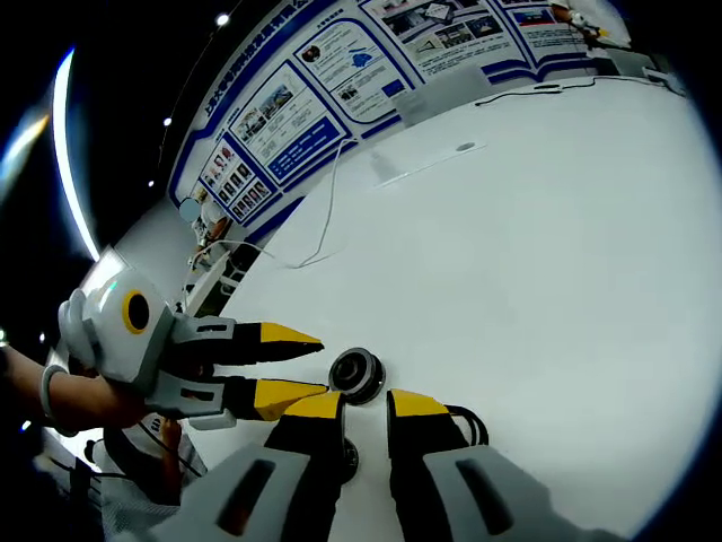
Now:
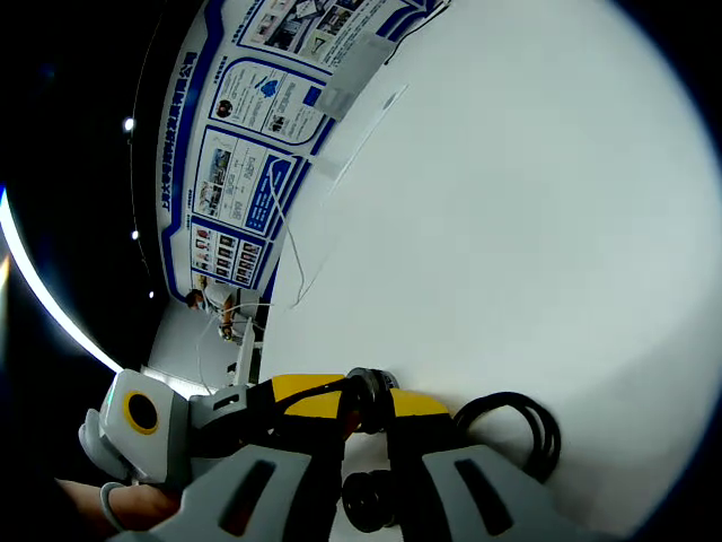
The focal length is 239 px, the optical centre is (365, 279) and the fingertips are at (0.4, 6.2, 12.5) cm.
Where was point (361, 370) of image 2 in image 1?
[365, 353]
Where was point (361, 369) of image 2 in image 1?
[366, 352]
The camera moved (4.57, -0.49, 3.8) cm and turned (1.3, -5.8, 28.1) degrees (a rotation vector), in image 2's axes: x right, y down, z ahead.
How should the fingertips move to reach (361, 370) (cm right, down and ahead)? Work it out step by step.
Match in image 1: (365, 353)
Lens distortion: small
With the camera's turn undone = (365, 353) rotated by (-1.3, 5.8, -28.1) degrees = (425, 345)
Disparity in x = 425 - 361 = 64 px
Pixels from centre = 425 - 365 = 60 px
Depth = (focal length * move right - pixels from centre * move ahead) / disparity = (239 * 4.57 - 60 * 3.8) / 64 = (1092.23 - 228) / 64 = 864.23 / 64 = 13.5 cm
Right of the camera ≈ -0.2 cm
Down from the camera ≈ 5.4 cm
Offset = (right, down, depth) - fingertips = (-0.2, 5.4, 13.5) - (0.4, 6.2, 12.5) = (-0.6, -0.8, 1.0) cm
Between the fingers? maybe
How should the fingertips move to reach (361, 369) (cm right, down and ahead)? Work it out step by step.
Match in image 1: (366, 352)
Lens distortion: small
With the camera's turn undone = (366, 352) rotated by (-1.3, 5.8, -28.1) degrees = (426, 344)
Disparity in x = 426 - 361 = 65 px
Pixels from centre = 426 - 365 = 61 px
Depth = (focal length * move right - pixels from centre * move ahead) / disparity = (239 * 4.57 - 61 * 3.8) / 65 = (1092.23 - 231.8) / 65 = 860.43 / 65 = 13.2 cm
Right of the camera ≈ -0.2 cm
Down from the camera ≈ 5.2 cm
Offset = (right, down, depth) - fingertips = (-0.2, 5.2, 13.2) - (0.4, 6.2, 12.5) = (-0.6, -1.0, 0.7) cm
Between the fingers? maybe
